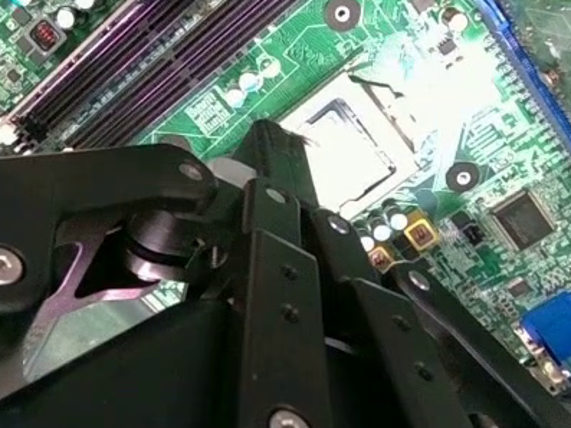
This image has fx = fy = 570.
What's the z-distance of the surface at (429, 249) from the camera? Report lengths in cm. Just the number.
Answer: 22.9
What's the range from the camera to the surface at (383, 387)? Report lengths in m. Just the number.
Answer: 0.085
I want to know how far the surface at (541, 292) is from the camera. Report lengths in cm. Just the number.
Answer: 23.9
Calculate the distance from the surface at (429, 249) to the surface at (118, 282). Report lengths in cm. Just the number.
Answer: 15.1
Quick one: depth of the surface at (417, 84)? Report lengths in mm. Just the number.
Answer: 201
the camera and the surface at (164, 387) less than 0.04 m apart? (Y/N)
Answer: N.
